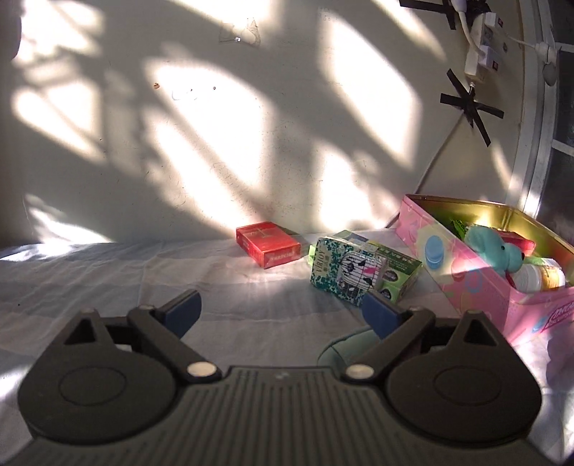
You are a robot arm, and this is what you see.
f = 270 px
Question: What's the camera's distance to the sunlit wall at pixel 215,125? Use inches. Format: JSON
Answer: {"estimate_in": 13.0}

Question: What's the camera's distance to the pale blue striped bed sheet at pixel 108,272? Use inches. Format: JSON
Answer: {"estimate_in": 11.4}

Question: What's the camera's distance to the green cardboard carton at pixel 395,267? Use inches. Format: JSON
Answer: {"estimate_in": 11.2}

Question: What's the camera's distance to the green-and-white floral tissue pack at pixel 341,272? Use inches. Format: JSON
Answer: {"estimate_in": 10.5}

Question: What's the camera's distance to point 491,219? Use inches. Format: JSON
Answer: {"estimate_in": 17.6}

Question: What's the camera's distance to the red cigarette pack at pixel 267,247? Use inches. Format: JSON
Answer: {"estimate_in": 13.1}

